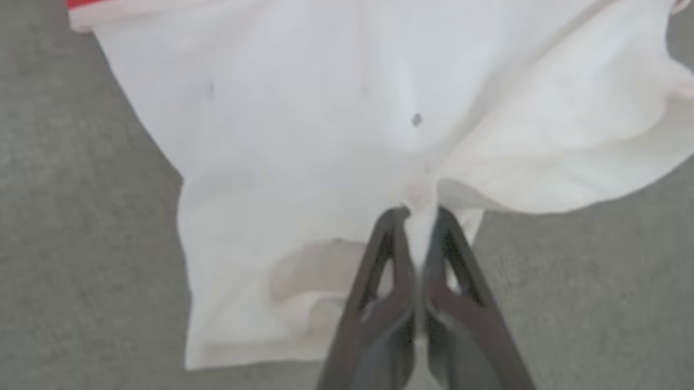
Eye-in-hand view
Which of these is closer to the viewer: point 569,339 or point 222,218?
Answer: Point 222,218
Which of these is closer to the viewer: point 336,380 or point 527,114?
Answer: Point 336,380
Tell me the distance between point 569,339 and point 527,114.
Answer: 8.1 cm
